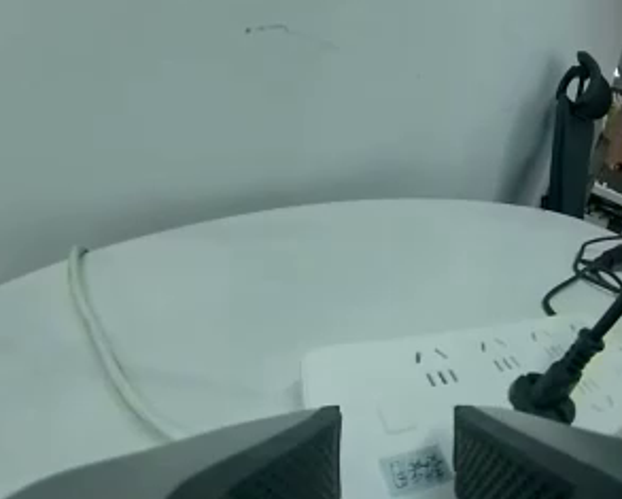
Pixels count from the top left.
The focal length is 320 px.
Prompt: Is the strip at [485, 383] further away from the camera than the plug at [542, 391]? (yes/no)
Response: yes

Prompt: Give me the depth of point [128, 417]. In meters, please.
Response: 0.146 meters

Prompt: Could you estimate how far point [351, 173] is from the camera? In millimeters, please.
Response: 435 millimeters

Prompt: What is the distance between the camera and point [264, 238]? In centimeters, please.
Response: 30.4 centimeters

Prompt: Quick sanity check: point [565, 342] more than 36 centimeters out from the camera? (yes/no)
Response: no

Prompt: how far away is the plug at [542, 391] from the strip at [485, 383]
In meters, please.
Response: 0.032 meters

